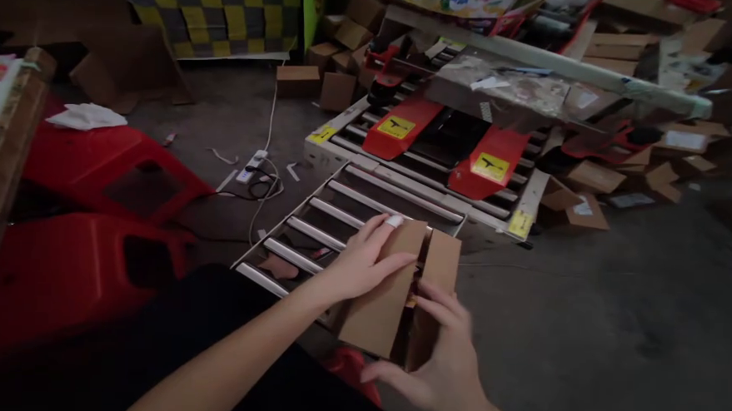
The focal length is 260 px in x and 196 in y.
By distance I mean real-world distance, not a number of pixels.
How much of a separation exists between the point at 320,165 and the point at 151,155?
474 millimetres

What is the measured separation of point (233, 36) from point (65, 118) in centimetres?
107.5

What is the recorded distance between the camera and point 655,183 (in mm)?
1337

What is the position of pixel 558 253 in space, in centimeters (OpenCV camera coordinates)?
(77.3, 25.3, 124.2)

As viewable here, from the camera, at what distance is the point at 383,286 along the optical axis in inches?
12.36

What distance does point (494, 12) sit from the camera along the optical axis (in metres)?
0.444

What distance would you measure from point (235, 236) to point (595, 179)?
4.698ft

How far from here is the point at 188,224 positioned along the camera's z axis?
3.109 feet

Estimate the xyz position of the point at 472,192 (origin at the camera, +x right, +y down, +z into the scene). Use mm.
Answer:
(207, -36, 558)

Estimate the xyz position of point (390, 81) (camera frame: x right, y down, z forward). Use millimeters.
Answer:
(50, -335, 521)

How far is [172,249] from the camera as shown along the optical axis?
0.755 metres

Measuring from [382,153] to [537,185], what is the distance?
36.8 centimetres

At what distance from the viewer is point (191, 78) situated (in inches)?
46.88

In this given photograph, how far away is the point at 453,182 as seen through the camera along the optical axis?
568 mm

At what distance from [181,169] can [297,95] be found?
0.848 m

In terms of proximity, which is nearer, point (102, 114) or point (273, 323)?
point (273, 323)

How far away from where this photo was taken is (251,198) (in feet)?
3.455

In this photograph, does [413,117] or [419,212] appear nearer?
[413,117]

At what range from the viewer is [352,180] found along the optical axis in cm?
65.7

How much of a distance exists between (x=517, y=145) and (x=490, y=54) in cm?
22.5
